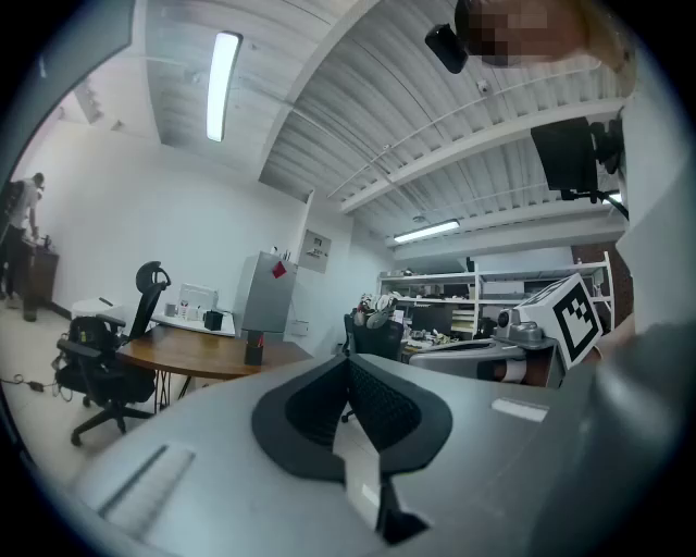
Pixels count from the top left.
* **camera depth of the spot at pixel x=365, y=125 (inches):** 56.6
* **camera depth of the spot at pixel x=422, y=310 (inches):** 97.1
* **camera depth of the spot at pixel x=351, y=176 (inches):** 89.5
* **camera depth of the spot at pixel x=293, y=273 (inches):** 77.6
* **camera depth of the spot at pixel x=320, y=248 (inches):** 104.6
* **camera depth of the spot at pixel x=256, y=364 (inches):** 27.4
